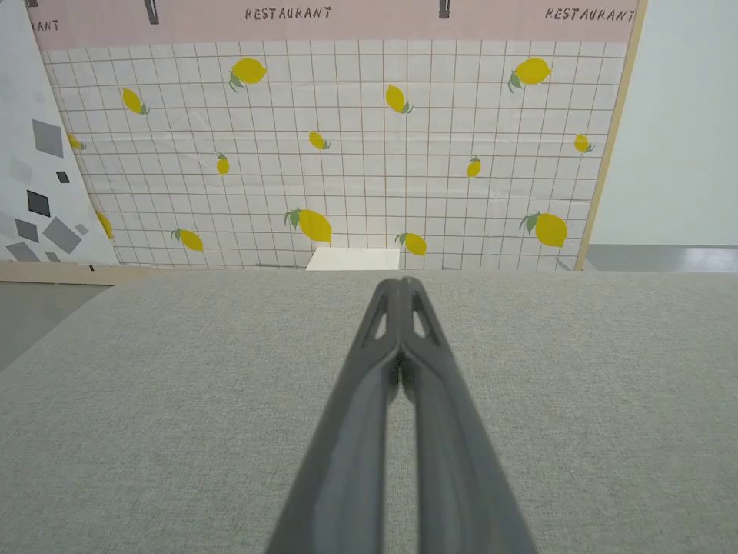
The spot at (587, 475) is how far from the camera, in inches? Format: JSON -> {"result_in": 8.5}
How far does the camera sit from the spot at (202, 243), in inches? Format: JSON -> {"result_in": 39.7}
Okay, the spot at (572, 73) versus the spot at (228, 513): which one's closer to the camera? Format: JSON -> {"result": "spot at (228, 513)"}
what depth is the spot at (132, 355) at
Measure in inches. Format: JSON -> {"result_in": 13.3}
